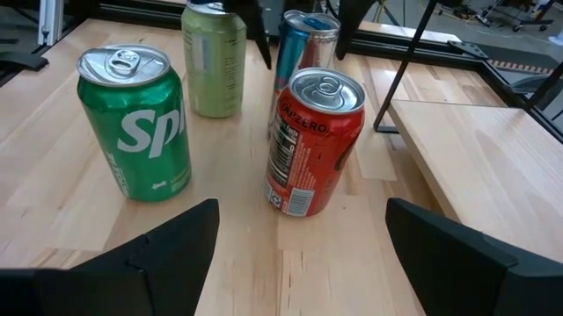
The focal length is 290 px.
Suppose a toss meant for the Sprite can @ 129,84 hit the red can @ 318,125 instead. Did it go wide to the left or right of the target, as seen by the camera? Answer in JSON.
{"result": "right"}
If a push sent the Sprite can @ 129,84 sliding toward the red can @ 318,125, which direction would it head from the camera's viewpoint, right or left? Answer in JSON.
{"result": "right"}
